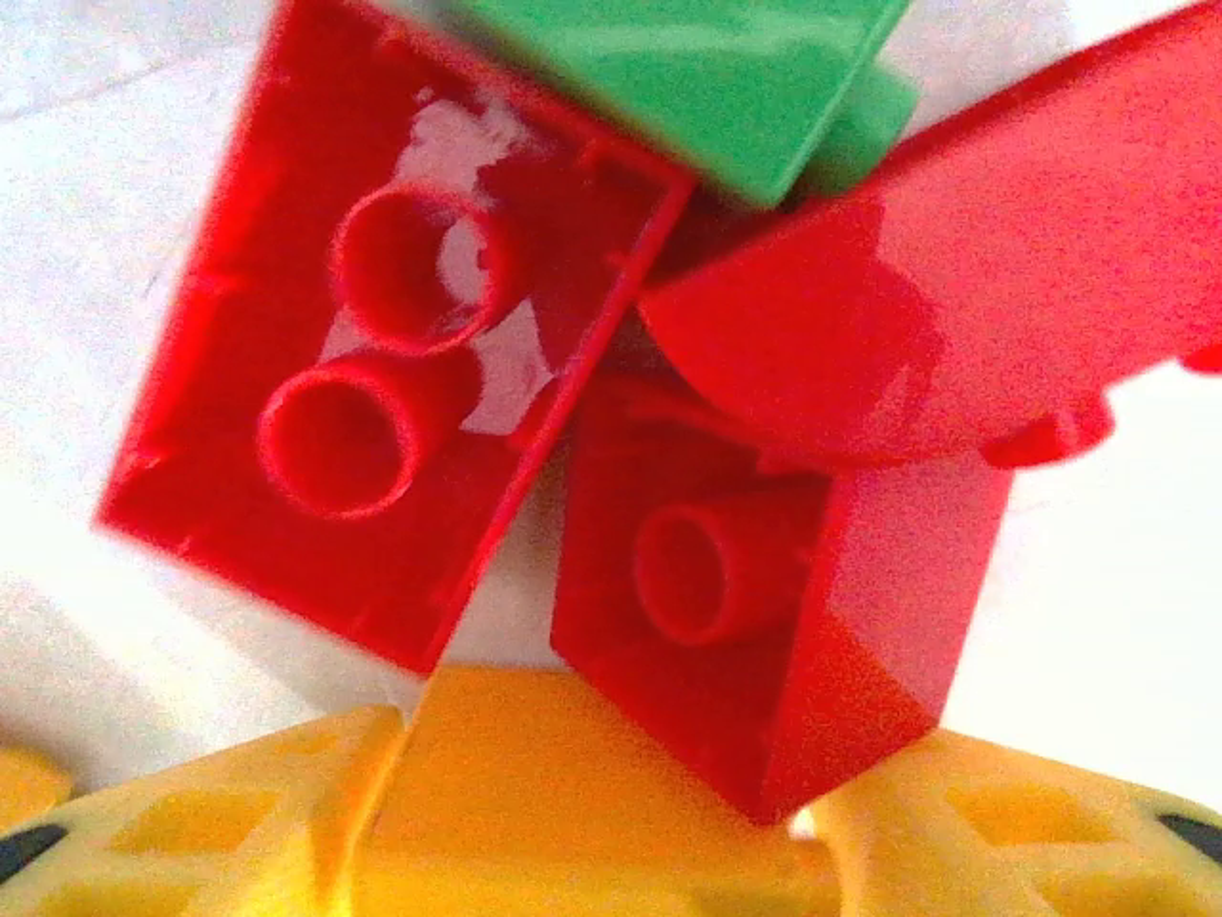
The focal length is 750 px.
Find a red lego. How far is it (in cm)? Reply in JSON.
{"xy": [430, 239], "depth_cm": 6.7}
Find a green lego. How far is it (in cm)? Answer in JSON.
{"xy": [736, 85], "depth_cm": 4.3}
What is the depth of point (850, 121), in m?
0.04
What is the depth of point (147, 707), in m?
0.09
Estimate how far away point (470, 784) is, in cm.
7.1
